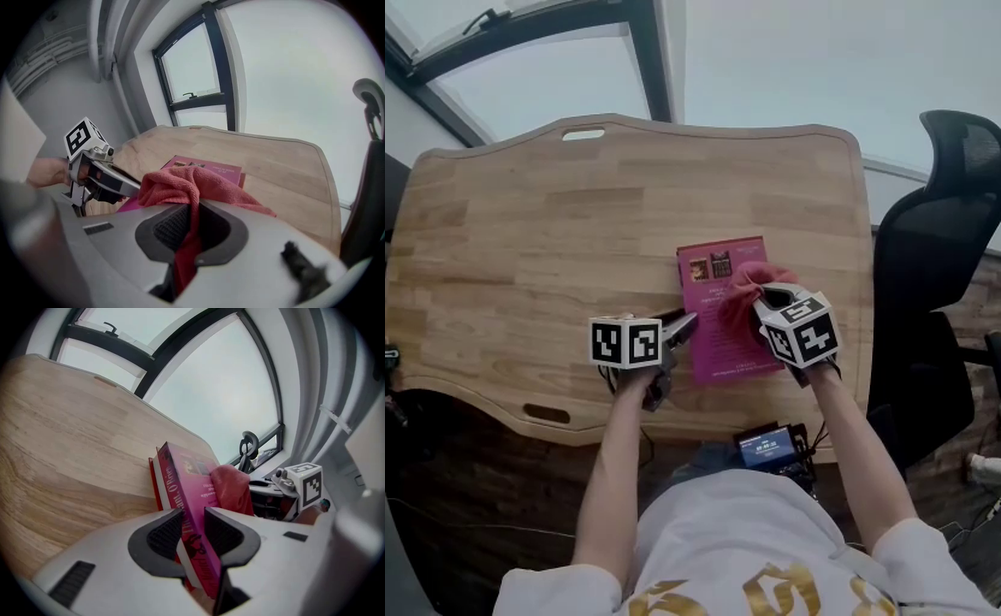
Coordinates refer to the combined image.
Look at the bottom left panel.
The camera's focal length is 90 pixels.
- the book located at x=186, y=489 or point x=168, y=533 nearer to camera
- Point x=168, y=533
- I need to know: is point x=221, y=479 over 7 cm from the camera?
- Yes
